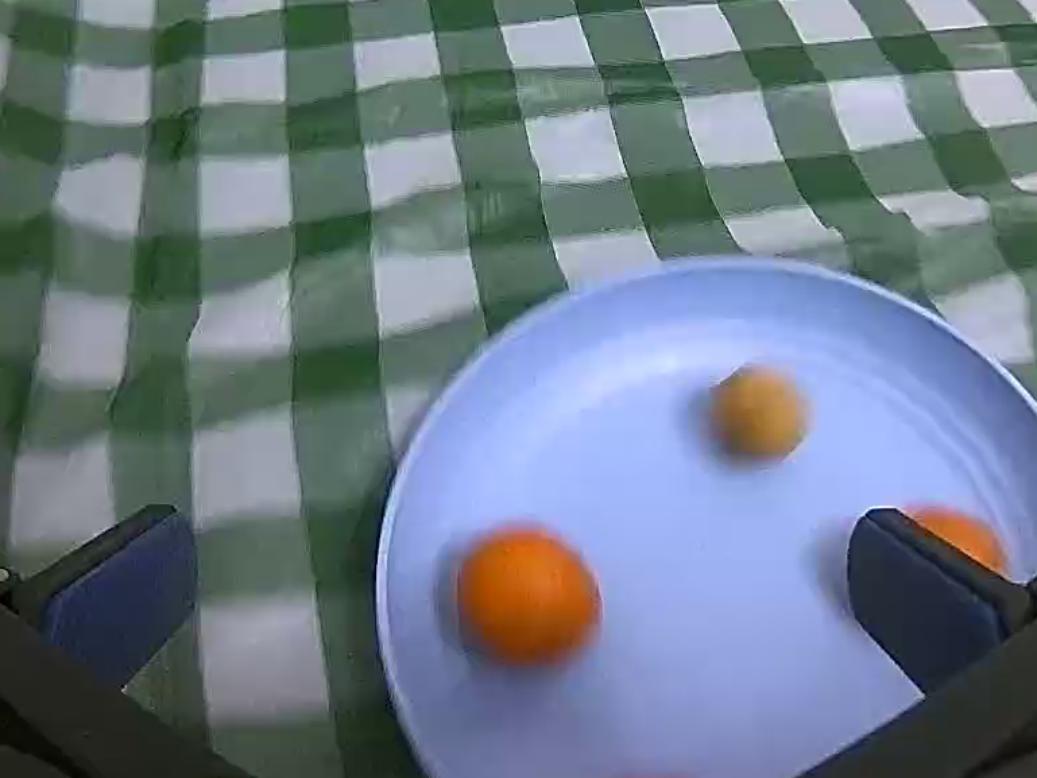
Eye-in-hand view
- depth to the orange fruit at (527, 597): 237 mm
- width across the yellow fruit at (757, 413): 31 mm
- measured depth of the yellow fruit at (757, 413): 284 mm
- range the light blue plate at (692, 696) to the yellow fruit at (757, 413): 84 mm
